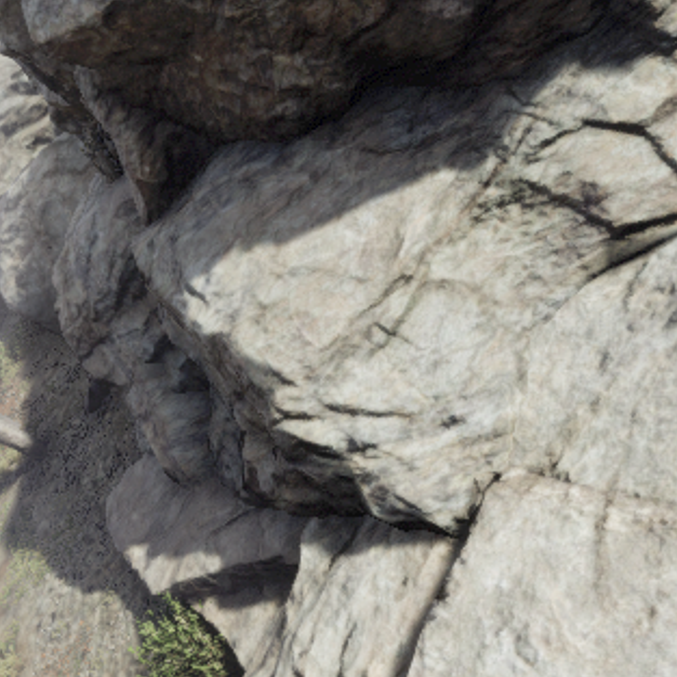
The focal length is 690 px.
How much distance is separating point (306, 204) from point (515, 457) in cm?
260

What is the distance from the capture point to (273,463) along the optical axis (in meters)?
5.96

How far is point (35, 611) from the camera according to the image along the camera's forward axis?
34.8 feet

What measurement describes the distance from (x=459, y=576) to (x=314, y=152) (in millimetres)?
3628

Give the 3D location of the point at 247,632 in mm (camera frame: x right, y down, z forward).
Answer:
(-911, 2930, 6546)

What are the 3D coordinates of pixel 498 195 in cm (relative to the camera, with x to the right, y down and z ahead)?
(115, -103, 558)

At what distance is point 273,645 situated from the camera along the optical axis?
5590 millimetres

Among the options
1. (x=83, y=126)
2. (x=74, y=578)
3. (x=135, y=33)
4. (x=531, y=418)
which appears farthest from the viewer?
(x=74, y=578)

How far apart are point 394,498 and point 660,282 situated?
2.22 meters

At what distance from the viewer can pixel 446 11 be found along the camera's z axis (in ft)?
16.7

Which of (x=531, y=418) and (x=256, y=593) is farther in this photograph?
(x=256, y=593)

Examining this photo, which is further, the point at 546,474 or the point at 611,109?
the point at 611,109

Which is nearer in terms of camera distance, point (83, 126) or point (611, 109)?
point (611, 109)

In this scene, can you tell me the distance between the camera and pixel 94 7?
18.3 feet

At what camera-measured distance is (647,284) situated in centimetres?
500

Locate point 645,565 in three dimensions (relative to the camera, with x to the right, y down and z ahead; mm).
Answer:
(1600, 1231, 3870)

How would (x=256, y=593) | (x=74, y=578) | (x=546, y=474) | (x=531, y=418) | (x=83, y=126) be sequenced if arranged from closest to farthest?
(x=546, y=474), (x=531, y=418), (x=256, y=593), (x=83, y=126), (x=74, y=578)

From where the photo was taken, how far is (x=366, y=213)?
5643 mm

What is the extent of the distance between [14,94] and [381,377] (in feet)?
71.8

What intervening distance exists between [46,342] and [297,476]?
45.5 feet

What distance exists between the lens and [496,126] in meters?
5.61

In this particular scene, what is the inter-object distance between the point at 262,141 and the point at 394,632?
434 centimetres

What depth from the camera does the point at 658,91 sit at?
17.2 feet
